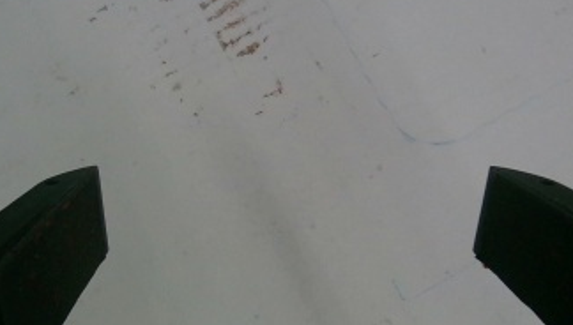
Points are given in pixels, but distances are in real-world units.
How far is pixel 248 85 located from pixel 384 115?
0.303 ft

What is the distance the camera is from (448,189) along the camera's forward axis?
259 mm

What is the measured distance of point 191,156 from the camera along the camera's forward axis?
24.4cm

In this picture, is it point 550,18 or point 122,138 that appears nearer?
point 122,138

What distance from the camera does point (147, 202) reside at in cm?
23.8

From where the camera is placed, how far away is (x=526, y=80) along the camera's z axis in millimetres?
274

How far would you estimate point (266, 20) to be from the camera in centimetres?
26.1

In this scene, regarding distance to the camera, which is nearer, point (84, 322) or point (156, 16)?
point (84, 322)

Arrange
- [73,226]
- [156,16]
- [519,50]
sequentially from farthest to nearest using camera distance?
1. [519,50]
2. [156,16]
3. [73,226]

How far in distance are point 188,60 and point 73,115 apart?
3.30 inches

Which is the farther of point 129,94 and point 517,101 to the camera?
point 517,101

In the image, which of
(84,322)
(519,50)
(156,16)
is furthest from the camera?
(519,50)

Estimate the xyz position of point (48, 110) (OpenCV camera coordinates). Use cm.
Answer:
(-15.7, -3.4, 23.8)

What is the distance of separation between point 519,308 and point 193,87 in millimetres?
250

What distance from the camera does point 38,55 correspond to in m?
0.242

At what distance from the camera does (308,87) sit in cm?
25.8

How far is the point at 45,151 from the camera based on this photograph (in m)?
0.235

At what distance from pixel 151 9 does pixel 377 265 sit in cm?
22.6

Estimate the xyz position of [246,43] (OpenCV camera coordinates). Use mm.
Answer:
(-27, -81, 257)

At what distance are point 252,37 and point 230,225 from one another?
126 mm

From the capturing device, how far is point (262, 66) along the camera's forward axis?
25.6 centimetres

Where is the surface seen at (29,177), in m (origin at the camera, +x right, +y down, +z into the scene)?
(-0.165, 0.010, 0.232)
